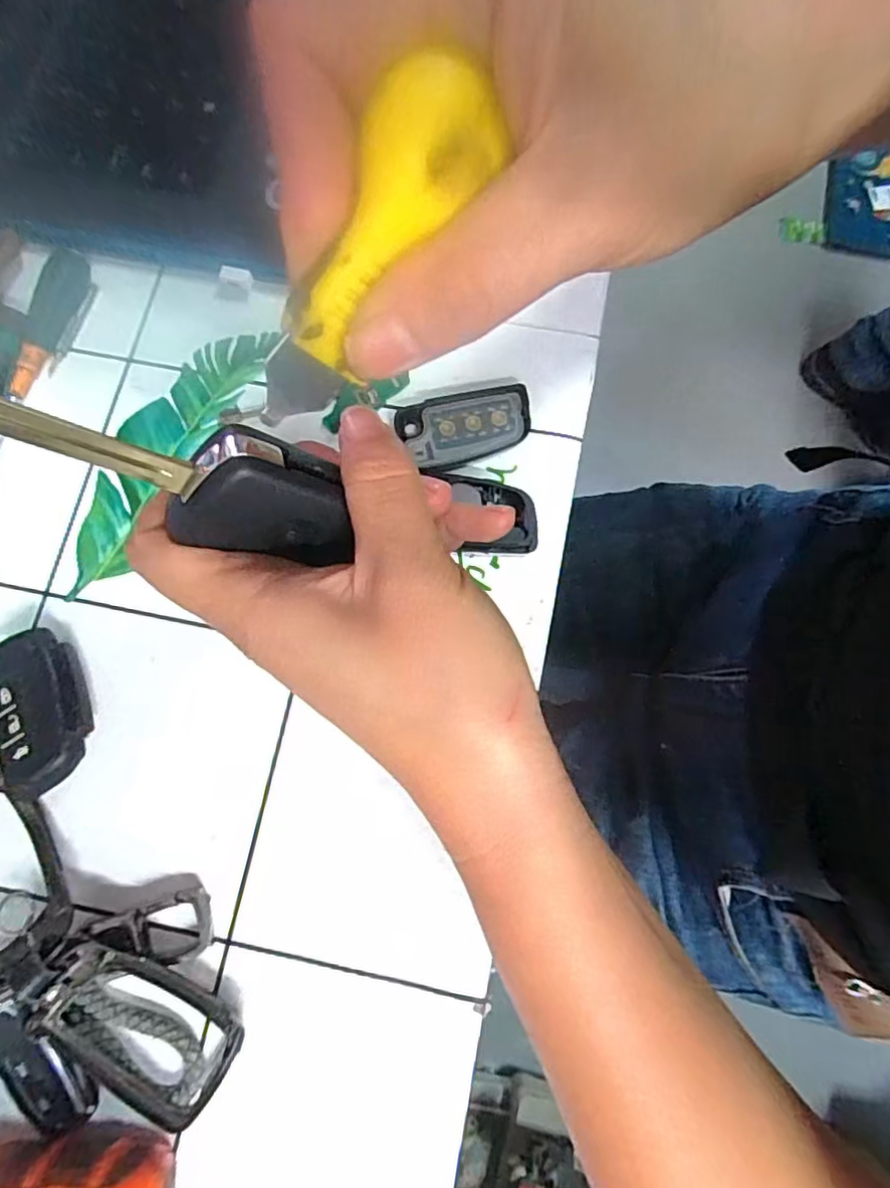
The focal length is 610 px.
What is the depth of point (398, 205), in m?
0.107
